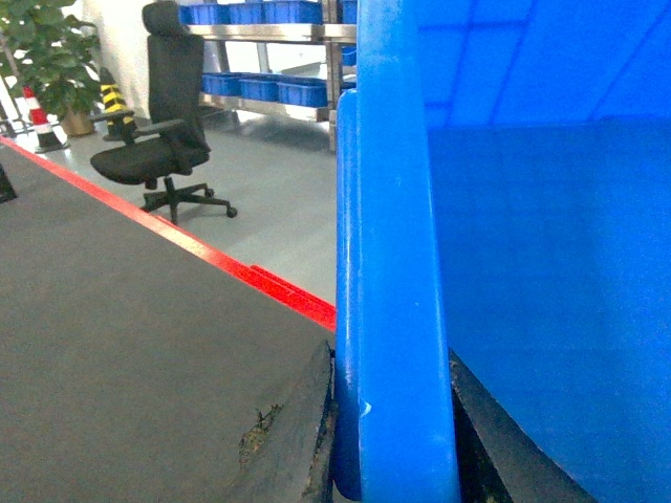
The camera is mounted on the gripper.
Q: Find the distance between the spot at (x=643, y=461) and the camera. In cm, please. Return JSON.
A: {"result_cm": 20.2}
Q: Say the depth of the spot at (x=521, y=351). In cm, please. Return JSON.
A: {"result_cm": 23.0}
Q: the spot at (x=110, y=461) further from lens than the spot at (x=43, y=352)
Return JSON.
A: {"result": false}
